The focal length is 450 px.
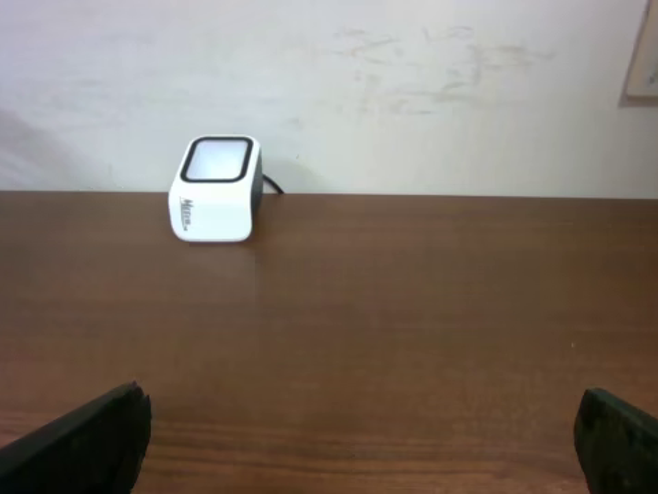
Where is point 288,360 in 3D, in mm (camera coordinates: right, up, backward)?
(-30, -87, -346)

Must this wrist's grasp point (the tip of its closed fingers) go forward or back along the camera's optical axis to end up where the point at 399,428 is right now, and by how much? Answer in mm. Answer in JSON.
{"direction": "forward", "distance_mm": 192}

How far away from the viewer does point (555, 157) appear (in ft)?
1.883

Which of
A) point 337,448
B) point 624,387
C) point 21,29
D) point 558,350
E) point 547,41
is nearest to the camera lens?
point 337,448

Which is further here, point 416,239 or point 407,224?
point 407,224

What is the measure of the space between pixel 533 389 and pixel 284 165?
16.76 inches

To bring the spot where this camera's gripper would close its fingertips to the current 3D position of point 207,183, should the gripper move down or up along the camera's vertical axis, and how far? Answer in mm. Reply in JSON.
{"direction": "up", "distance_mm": 104}

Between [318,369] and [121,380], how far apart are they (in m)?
0.144

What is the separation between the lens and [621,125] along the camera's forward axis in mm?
545

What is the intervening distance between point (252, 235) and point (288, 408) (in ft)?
0.861

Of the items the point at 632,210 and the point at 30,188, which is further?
the point at 30,188

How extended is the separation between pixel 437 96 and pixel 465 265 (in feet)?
0.746

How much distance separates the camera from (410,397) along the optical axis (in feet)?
1.013

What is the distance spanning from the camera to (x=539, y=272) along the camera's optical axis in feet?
1.453

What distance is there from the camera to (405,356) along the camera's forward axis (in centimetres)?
34.5

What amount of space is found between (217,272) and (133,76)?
29.4 centimetres

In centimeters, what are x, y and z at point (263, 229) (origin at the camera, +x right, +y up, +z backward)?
(-7.6, 2.0, -53.9)

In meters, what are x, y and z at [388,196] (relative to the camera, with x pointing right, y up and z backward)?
(0.084, 0.070, -0.617)

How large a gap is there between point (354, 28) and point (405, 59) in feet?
0.231

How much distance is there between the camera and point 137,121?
1.971ft

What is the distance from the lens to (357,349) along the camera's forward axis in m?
0.353

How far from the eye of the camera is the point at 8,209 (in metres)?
0.607

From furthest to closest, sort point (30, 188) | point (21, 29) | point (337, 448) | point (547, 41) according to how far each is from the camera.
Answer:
point (30, 188), point (21, 29), point (547, 41), point (337, 448)

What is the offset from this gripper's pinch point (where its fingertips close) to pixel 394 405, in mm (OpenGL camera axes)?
(38, -74, -209)

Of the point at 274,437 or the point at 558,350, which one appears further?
the point at 558,350

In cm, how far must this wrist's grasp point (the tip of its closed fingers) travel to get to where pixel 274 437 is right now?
21.4

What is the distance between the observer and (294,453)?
0.275m
